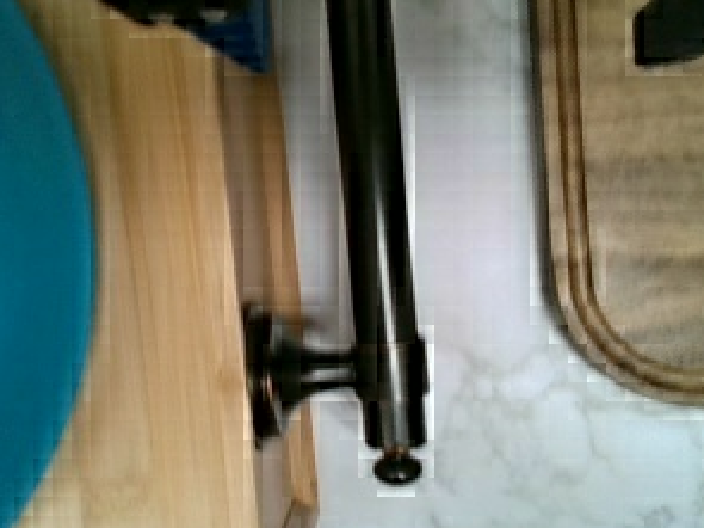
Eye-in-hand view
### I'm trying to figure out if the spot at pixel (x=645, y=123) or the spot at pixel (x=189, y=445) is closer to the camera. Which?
The spot at pixel (x=189, y=445).

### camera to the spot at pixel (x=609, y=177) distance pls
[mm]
I'd say 306 mm.

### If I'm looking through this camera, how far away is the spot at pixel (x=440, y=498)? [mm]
Its depth is about 335 mm.

